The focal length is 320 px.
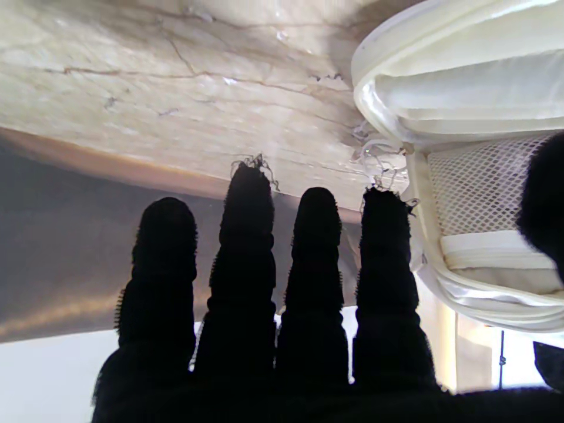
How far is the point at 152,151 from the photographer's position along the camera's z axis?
14.46 inches

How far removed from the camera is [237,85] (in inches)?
7.84

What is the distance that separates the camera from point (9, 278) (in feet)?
1.108

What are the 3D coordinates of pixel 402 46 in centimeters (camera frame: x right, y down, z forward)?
(4.3, -5.9, 11.3)

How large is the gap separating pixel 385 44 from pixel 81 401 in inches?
17.84

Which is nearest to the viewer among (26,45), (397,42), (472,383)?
(397,42)

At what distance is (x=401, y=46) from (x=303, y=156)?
215 mm

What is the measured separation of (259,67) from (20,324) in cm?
36.6

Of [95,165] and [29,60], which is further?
[95,165]

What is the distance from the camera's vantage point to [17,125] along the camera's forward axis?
0.323 m

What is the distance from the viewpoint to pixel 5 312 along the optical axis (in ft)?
1.087

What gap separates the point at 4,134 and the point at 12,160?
2.8cm

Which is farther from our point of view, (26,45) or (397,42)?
(26,45)

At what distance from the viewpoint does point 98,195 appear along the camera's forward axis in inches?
16.14

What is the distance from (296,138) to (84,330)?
1.085 ft

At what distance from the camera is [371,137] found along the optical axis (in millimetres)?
256

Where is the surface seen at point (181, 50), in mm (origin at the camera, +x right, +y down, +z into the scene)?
(-53, -84, 168)

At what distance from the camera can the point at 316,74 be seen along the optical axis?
177mm

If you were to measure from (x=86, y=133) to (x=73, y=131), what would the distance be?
11mm

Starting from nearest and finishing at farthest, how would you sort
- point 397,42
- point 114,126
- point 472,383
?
point 397,42 < point 114,126 < point 472,383

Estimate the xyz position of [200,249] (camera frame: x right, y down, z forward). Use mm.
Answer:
(-125, 58, 495)

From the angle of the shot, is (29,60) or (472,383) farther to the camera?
(472,383)

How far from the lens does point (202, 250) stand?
1.632ft
